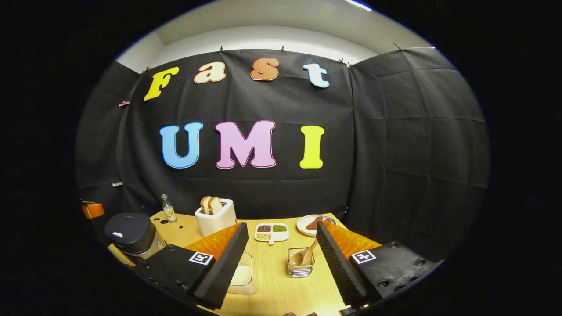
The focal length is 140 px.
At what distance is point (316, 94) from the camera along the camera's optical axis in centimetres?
93.7

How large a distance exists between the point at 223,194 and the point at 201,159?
27.9 cm

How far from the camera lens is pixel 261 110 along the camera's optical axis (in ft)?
2.66

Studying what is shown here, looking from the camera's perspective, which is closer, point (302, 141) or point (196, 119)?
point (196, 119)

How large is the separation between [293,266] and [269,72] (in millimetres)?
1175

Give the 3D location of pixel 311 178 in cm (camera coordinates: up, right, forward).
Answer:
(-12.7, 20.0, 93.0)

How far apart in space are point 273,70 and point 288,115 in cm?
41.7

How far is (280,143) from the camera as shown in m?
0.86

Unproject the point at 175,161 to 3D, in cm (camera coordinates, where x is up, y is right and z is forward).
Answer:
(0.8, -65.5, 68.2)

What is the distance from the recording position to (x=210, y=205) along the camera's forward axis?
504 millimetres

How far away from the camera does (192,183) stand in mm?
735

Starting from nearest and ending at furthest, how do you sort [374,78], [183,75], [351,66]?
[183,75] → [374,78] → [351,66]

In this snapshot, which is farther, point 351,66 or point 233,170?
point 351,66

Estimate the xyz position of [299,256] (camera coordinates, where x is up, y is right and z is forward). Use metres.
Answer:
(-0.328, 0.053, 0.335)

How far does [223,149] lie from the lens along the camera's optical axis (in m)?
0.77

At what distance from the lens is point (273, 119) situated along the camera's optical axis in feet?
2.75

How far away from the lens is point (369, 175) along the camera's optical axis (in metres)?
0.89

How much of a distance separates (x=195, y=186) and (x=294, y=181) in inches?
25.25

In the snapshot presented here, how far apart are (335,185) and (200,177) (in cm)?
93.3

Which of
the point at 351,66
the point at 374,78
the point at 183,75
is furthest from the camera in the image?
the point at 351,66

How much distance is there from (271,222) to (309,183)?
390 mm

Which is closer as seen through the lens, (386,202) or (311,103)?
(386,202)

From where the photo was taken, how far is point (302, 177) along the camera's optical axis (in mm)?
912
